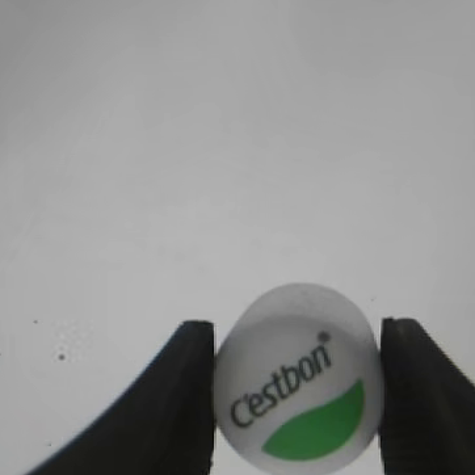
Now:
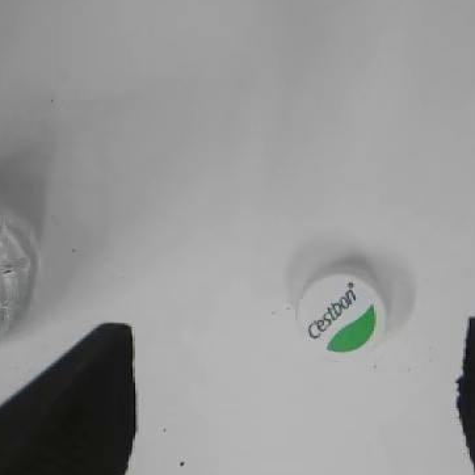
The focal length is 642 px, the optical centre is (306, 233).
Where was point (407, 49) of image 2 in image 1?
out of view
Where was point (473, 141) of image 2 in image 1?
[345, 1]
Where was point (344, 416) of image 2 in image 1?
[226, 296]
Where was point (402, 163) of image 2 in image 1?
[272, 27]
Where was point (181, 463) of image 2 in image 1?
[61, 355]
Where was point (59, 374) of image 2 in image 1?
on the gripper
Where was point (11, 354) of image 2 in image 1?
out of view
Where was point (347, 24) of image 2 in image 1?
out of view
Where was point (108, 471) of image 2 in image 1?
on the gripper
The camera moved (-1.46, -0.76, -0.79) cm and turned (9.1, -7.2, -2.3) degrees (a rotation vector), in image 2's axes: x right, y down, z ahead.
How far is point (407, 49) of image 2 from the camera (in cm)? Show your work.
Match in image 1: out of view, so can't triangulate
Depth by eye ≈ 20.5 cm
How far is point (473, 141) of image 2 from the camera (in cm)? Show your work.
Match in image 1: (345, 1)
Lens distortion: small
Without the rotation = (345, 1) rotated by (-9.1, 7.2, 2.3) degrees = (431, 112)
Parallax in x = 431 - 473 = -42 px
Pixels from centre = 431 - 306 = 125 px
Depth = (focal length * move right - pixels from centre * move ahead) / parallax = (642 * (-1.46) - 125 * (-0.79)) / (-42) = (-937.32 - (-98.75)) / (-42) = -838.57 / (-42) = 20.0 cm
